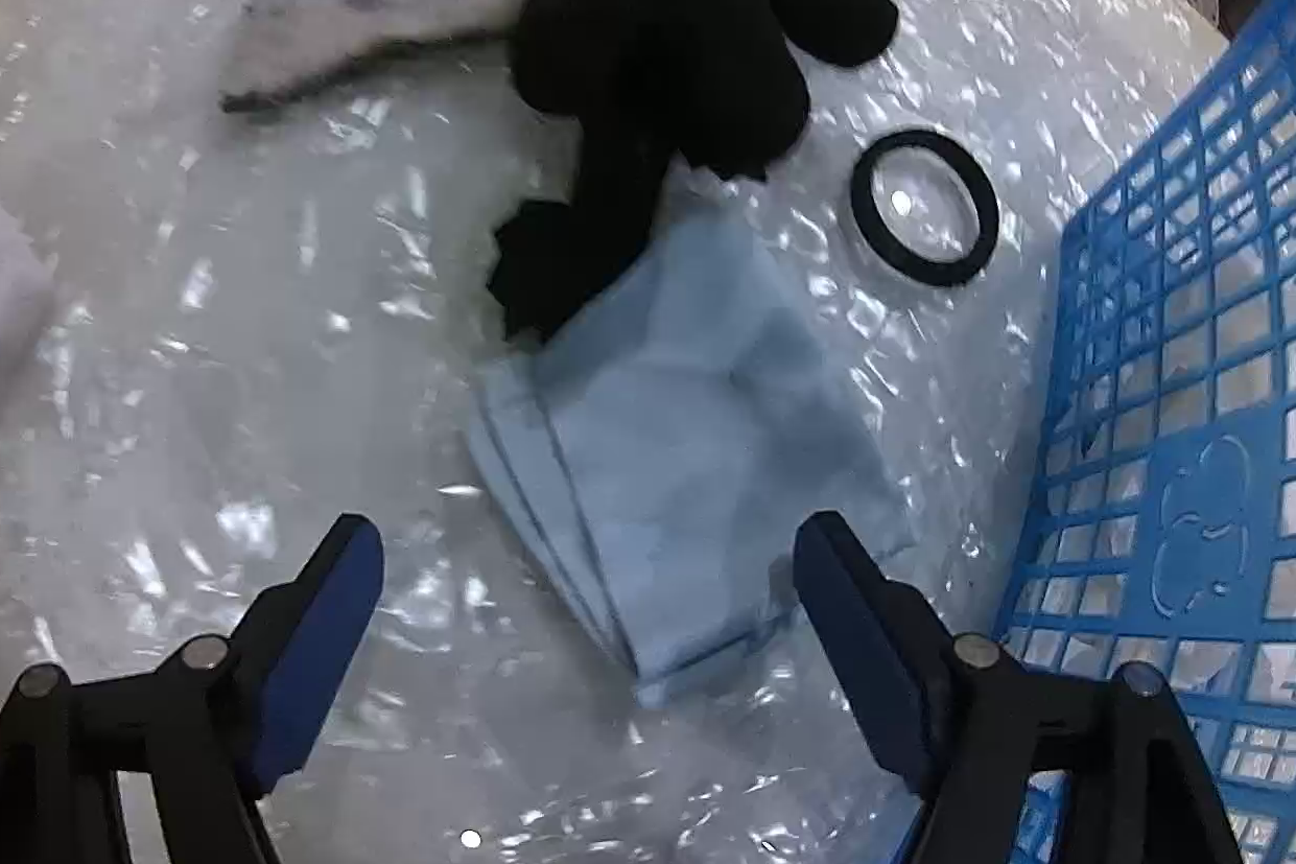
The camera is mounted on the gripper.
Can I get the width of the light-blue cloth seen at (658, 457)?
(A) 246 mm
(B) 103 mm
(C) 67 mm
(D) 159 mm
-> (C) 67 mm
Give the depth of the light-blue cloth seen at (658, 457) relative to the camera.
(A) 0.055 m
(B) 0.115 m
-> (B) 0.115 m
